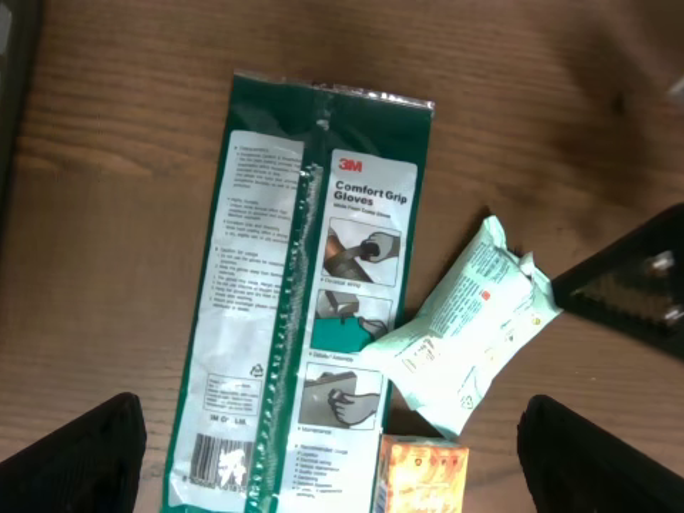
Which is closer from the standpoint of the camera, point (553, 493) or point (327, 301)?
point (553, 493)

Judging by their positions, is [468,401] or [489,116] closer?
[468,401]

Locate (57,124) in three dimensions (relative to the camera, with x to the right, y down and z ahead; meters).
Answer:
(-0.185, -0.086, 0.294)

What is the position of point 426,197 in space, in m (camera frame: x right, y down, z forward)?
(0.058, -0.041, 0.322)

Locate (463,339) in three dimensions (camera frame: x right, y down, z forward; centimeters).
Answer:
(7.4, 5.1, 28.4)

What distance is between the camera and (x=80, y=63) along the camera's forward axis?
300 millimetres

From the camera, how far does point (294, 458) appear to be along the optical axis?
283 millimetres

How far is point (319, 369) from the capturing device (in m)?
0.290

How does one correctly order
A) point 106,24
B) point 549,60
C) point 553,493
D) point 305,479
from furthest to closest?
point 549,60
point 106,24
point 305,479
point 553,493

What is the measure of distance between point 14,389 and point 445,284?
0.279 m

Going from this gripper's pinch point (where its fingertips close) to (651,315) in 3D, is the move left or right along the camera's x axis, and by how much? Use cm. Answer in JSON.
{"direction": "right", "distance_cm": 13.0}

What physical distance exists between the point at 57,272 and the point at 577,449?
12.05 inches

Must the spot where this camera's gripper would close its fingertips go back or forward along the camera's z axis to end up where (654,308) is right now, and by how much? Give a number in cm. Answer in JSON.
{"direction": "forward", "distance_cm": 9.4}

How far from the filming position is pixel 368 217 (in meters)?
0.305

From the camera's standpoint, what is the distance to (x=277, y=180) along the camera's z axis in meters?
0.298

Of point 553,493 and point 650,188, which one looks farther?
point 650,188

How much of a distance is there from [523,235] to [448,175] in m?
0.068

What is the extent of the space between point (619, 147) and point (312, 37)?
0.777 ft

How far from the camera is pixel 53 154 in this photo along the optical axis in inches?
11.52

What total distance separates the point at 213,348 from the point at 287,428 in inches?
2.64

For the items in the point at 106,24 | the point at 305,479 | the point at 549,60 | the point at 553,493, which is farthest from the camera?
the point at 549,60

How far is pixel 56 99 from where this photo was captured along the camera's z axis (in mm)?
296

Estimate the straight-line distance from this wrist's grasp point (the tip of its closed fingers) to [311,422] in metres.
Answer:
0.204

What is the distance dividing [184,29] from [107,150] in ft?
0.321

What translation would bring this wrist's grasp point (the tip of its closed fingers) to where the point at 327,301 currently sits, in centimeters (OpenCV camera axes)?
(-0.6, -0.5, 20.0)

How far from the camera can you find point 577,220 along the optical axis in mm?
335

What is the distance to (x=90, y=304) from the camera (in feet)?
0.945
